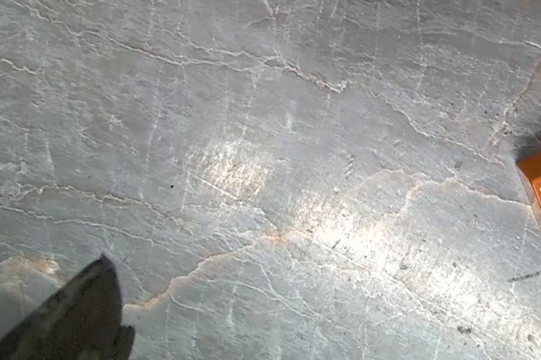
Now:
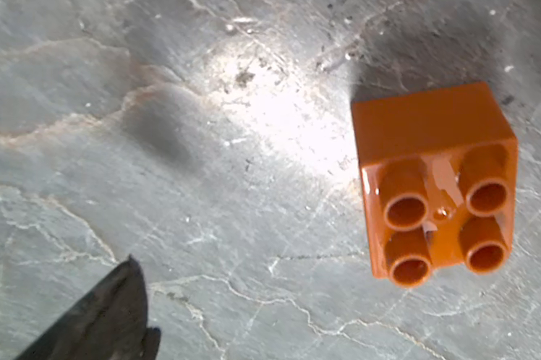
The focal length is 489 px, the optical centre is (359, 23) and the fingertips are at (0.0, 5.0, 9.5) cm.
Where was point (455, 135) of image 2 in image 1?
out of view
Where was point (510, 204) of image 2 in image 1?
out of view
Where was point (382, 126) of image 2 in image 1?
[535, 163]
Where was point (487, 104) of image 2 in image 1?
out of view
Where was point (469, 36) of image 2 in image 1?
out of view
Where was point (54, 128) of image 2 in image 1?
[378, 225]
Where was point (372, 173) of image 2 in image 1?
[538, 184]
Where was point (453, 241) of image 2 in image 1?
out of view
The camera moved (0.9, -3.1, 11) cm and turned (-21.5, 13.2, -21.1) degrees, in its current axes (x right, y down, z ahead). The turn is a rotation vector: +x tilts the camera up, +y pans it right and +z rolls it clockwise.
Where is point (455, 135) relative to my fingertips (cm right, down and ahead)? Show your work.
In image 1: out of view, so can't triangulate
Estimated depth ≈ 9.9 cm
Right of the camera ≈ 1.9 cm
Down from the camera ≈ 2.1 cm
Offset = (right, down, depth) - fingertips = (1.9, 2.1, 9.9) - (0.0, 5.0, 9.5) = (1.9, -2.9, 0.4) cm
Between the fingers? no
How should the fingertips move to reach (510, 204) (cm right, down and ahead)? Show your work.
In image 1: out of view, so can't triangulate
Estimated depth ≈ 9.7 cm
Right of the camera ≈ 3.0 cm
Down from the camera ≈ 3.4 cm
Offset = (right, down, depth) - fingertips = (3.0, 3.4, 9.7) - (0.0, 5.0, 9.5) = (3.0, -1.6, 0.2) cm
Between the fingers? maybe
